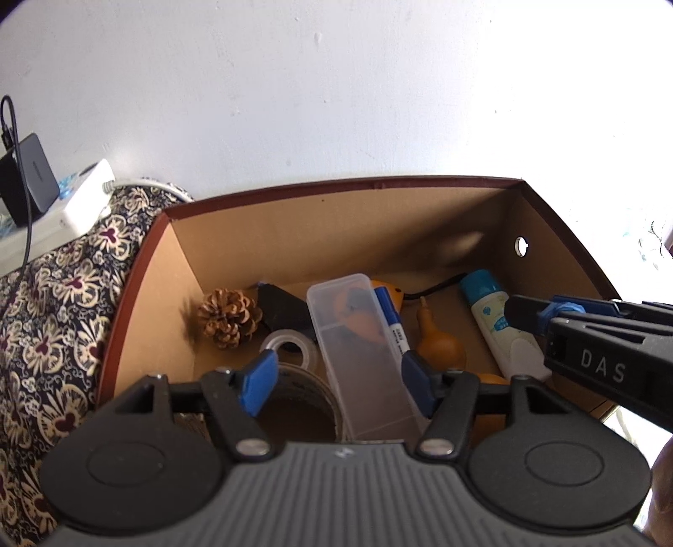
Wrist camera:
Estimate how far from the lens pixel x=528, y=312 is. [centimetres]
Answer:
Roughly 14 cm
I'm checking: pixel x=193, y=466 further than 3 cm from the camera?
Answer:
Yes
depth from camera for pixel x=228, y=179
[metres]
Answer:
Roughly 0.28 m
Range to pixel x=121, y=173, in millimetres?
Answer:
Roughly 244 mm
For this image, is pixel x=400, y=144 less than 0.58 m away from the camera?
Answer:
Yes
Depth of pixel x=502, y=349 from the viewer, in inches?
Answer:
Roughly 9 in
